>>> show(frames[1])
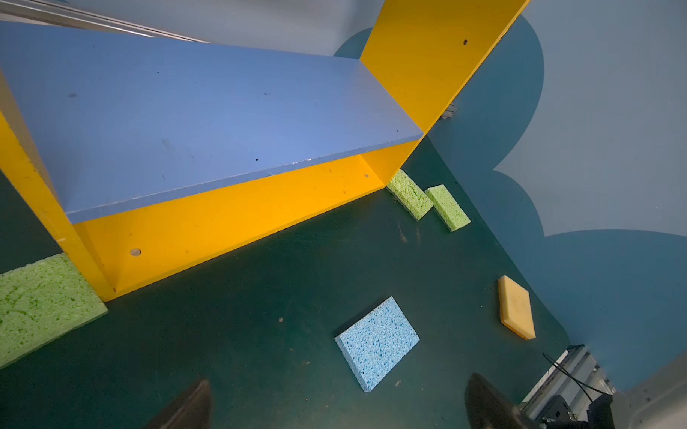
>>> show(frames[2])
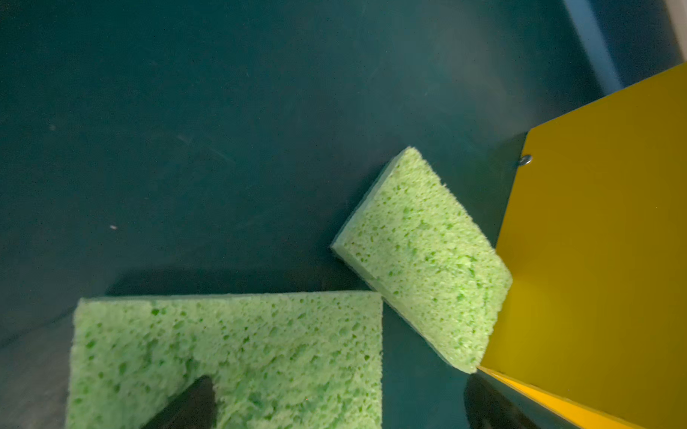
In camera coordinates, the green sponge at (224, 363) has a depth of 0.090 metres.
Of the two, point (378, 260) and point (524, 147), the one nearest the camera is point (378, 260).
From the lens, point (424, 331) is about 0.134 metres away.
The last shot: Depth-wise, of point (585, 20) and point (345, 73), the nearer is point (345, 73).
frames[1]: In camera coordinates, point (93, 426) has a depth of 0.199 metres.
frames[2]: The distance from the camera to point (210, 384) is 0.085 metres.
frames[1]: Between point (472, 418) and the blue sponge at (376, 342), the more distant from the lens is the blue sponge at (376, 342).
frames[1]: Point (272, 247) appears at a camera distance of 0.373 metres.
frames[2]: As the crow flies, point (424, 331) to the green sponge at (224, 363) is 0.099 metres.
